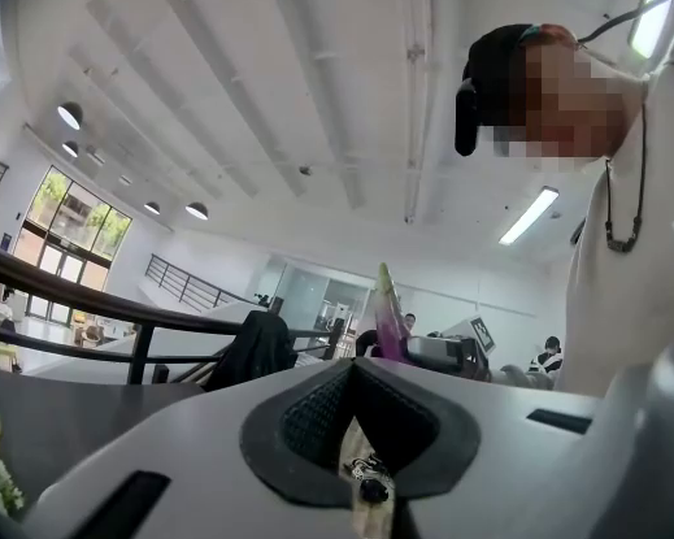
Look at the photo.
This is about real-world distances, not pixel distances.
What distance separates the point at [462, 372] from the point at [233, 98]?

3.79 m.

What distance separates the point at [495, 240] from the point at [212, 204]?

7.66 m.

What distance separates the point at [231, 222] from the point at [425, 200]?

4.91 m.

